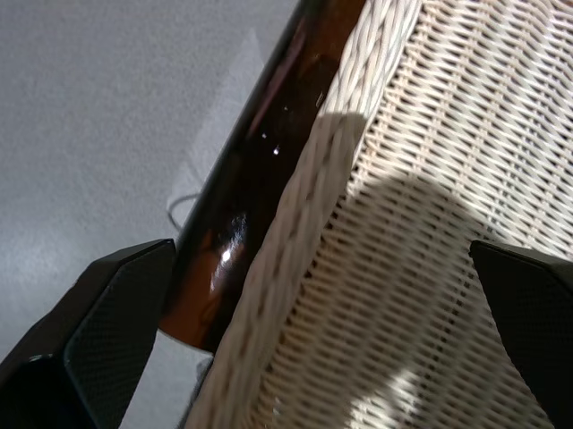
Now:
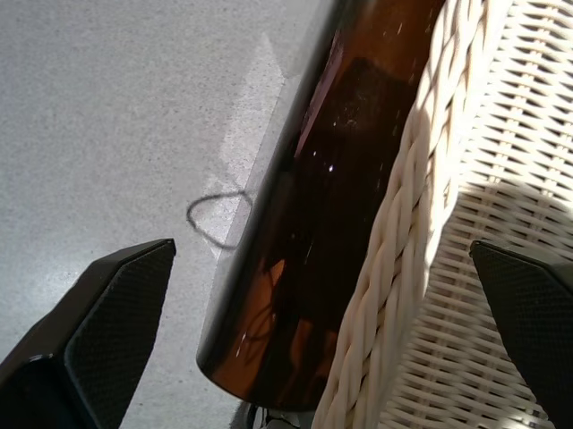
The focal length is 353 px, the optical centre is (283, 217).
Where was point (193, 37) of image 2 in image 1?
[183, 23]
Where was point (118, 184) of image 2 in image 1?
[94, 158]
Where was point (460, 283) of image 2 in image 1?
[377, 262]
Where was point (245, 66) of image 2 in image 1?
[230, 58]
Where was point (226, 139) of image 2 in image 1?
[205, 126]
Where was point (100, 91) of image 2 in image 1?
[85, 65]
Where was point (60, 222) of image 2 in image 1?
[31, 189]
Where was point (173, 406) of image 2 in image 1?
hidden
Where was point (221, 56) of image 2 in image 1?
[208, 46]
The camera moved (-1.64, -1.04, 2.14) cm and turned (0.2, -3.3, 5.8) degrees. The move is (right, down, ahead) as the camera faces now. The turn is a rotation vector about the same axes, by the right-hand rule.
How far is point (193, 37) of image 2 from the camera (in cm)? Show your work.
In image 1: (183, 23)
Lens distortion: small
Corrected for the turn = (183, 23) rotated by (-0.2, 3.3, -5.8) degrees = (186, 38)
Shift in x = 186 - 193 = -7 px, too small to triangulate
Depth: about 45.6 cm
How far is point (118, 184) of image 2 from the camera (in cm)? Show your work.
In image 1: (94, 158)
Lens distortion: small
Corrected for the turn = (94, 158) rotated by (-0.2, 3.3, -5.8) degrees = (115, 179)
Shift in y = 179 - 184 = -5 px, too small to triangulate
Depth: about 45.6 cm
